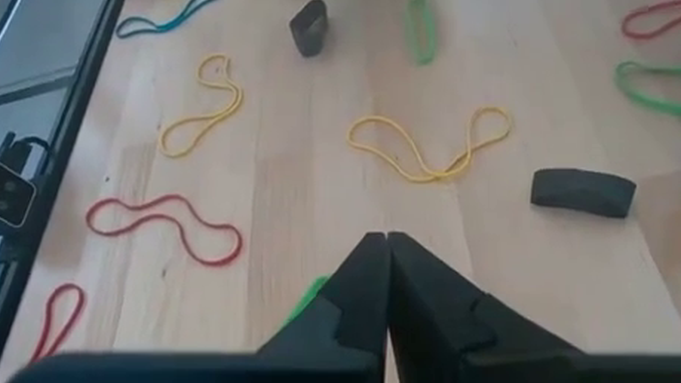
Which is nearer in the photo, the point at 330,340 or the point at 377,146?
the point at 330,340

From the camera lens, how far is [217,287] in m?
0.319

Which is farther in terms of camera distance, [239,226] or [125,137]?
[125,137]

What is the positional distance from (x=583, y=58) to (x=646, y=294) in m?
0.172

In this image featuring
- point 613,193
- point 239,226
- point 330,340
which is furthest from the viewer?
point 239,226

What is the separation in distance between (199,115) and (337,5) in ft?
0.536

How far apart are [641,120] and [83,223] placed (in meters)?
0.406

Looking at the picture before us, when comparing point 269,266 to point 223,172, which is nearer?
point 269,266

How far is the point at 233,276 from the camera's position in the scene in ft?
1.050

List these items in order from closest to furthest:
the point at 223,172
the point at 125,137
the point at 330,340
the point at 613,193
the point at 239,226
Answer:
1. the point at 330,340
2. the point at 613,193
3. the point at 239,226
4. the point at 223,172
5. the point at 125,137

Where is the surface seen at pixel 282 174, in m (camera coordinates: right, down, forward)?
(-0.043, -0.013, 0.356)

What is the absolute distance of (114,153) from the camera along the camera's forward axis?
41.9 centimetres

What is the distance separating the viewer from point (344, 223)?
31.9 cm

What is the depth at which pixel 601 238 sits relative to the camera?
10.60 inches

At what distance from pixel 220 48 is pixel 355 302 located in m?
0.434

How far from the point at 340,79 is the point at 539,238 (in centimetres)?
20.0

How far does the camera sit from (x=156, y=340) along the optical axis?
0.309 m

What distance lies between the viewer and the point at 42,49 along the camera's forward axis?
224.1 centimetres

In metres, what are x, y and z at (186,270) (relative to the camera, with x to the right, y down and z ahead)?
(-0.106, 0.054, 0.332)

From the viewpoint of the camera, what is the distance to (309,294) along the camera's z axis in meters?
0.298

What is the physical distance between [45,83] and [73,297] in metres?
2.116

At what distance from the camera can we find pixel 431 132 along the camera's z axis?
0.340 m

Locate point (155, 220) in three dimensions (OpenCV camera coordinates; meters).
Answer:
(-0.140, 0.022, 0.364)
